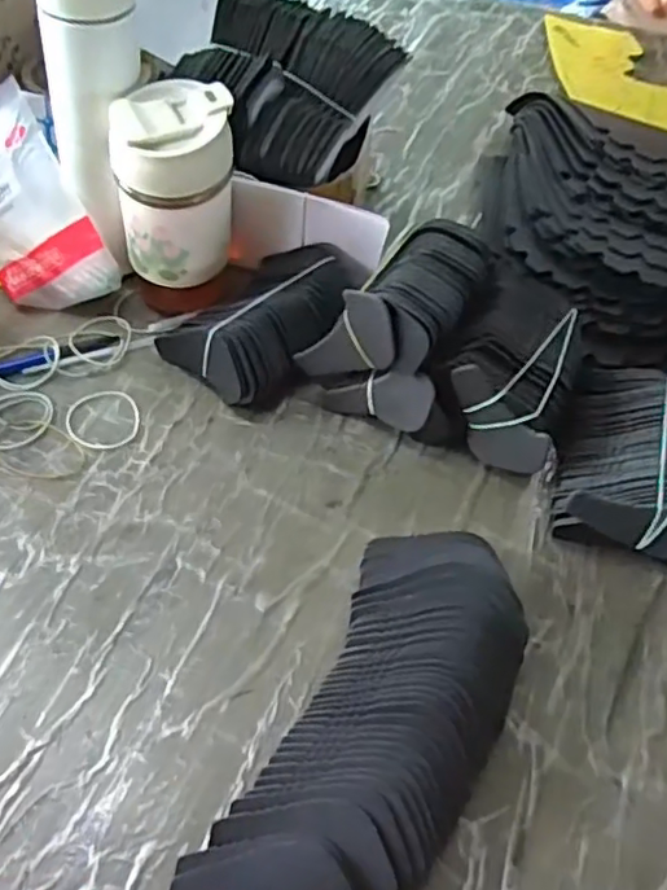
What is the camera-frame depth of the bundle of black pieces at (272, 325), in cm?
56.1
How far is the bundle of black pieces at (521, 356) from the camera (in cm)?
52.1
